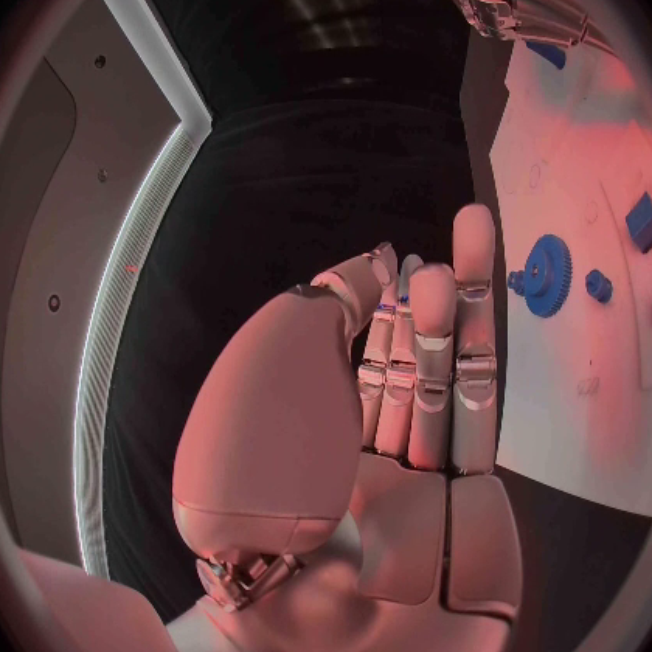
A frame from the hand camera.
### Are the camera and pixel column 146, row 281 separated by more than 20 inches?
yes

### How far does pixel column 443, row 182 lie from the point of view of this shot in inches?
23.5 inches

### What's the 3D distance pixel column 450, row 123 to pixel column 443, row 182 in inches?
12.6 inches

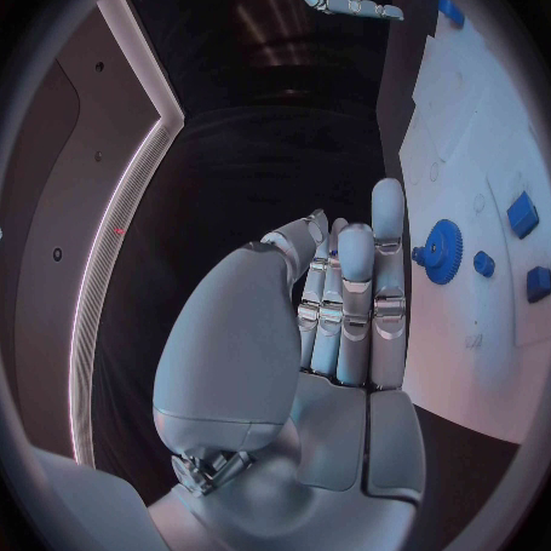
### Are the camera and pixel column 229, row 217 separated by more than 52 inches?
no

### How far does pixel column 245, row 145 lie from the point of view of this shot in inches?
33.1 inches

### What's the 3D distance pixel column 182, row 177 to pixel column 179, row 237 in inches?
16.4 inches

